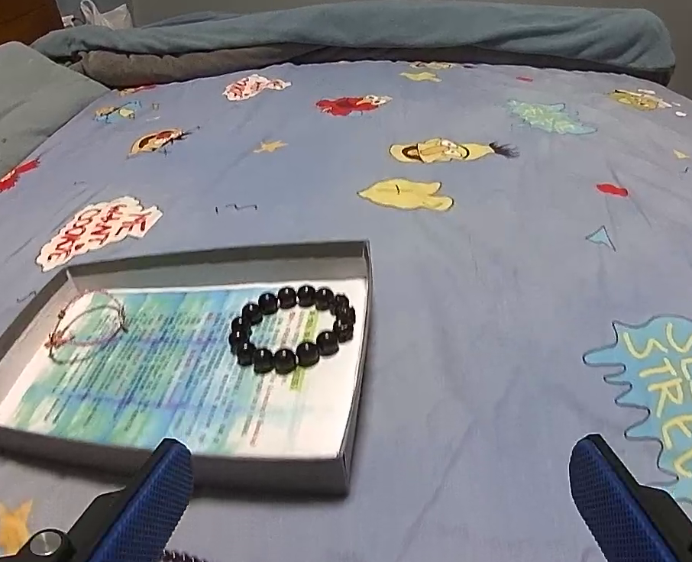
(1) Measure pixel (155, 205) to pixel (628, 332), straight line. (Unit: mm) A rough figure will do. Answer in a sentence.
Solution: The distance is about 517 mm.
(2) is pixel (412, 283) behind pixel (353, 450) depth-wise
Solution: Yep.
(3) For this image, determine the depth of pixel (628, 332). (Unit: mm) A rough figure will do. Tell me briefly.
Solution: 279 mm, roughly.
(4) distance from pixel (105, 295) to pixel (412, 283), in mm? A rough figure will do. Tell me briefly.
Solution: Roughly 275 mm.
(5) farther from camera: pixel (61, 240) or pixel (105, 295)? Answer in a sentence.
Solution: Pixel (61, 240) is the farther one.
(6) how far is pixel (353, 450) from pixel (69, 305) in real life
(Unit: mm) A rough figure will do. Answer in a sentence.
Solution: I get 313 mm.
